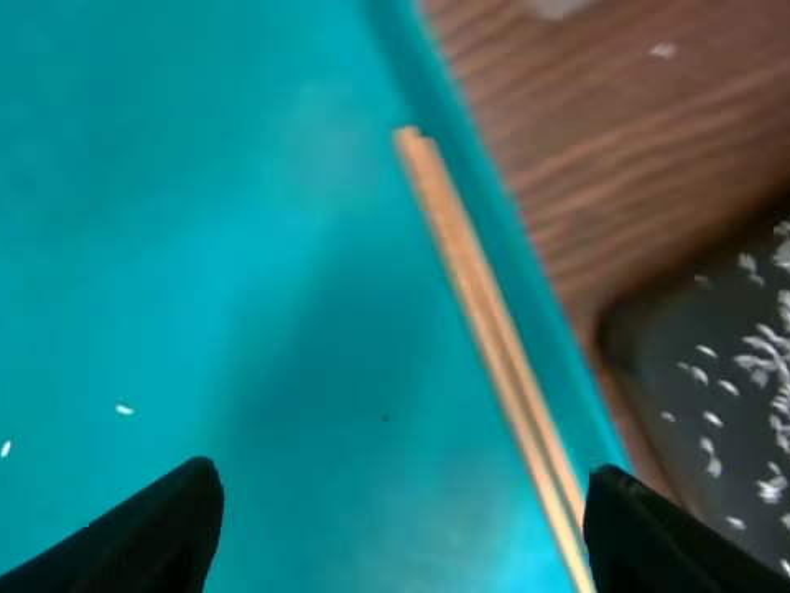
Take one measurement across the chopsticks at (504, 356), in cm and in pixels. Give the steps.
Physical size ≈ 18.7 cm
Endpoints: (412, 129), (585, 556)
Apparent size = √((585 − 412)² + (556 − 129)²) = 461 px
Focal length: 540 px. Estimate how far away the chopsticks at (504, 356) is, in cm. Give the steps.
Distance from the camera = focal length × physical size / apparent size = 540 × 18.7 / 461 = 21.9 cm
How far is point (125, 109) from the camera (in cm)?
19.1
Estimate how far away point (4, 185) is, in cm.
19.0
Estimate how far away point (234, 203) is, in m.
0.197
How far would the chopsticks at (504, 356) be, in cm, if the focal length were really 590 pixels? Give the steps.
Distance from the camera = focal length × physical size / apparent size = 590 × 18.7 / 461 = 23.9 cm
